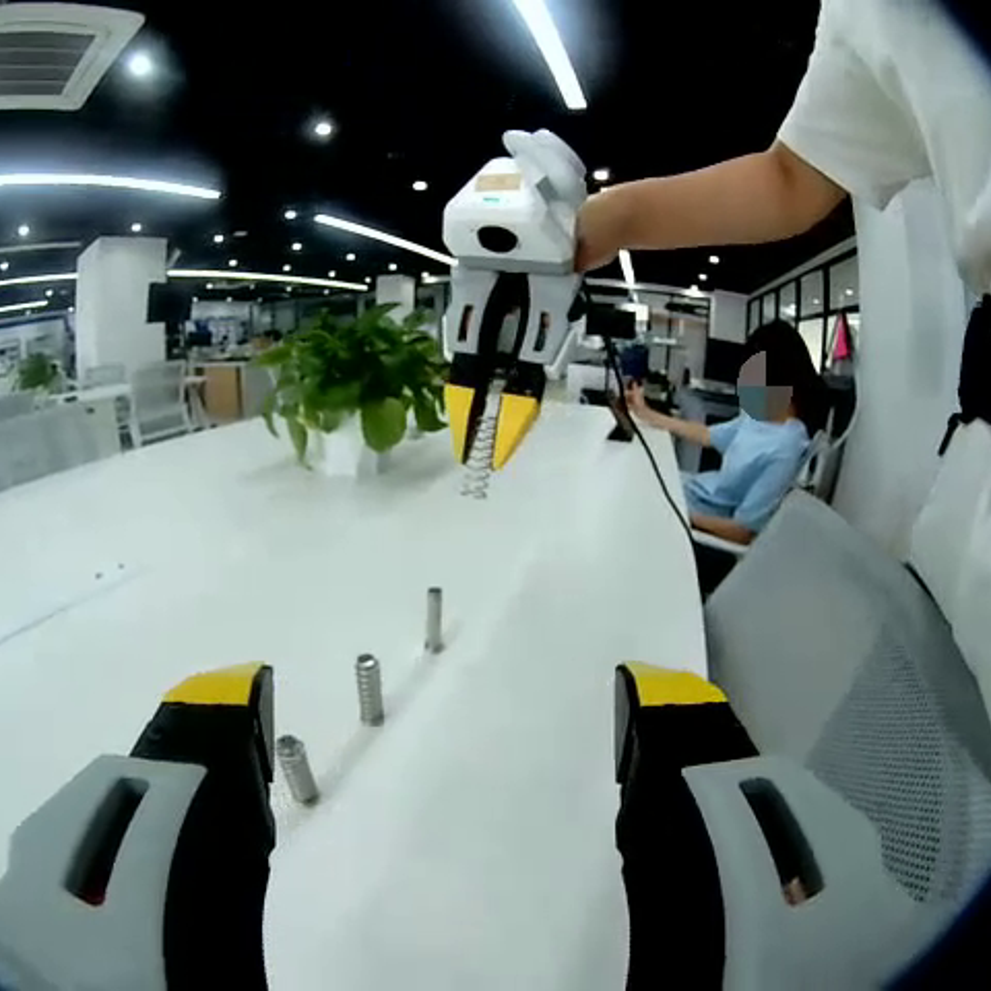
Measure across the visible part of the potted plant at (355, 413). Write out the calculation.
Actual size ≈ 26.8 cm
Endpoints: (346, 318), (361, 473)
Size in the image = √((361 - 346)² + (473 - 318)²) = 156 px
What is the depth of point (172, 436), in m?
2.654
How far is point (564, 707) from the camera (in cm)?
28.1
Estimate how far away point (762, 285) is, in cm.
440.3
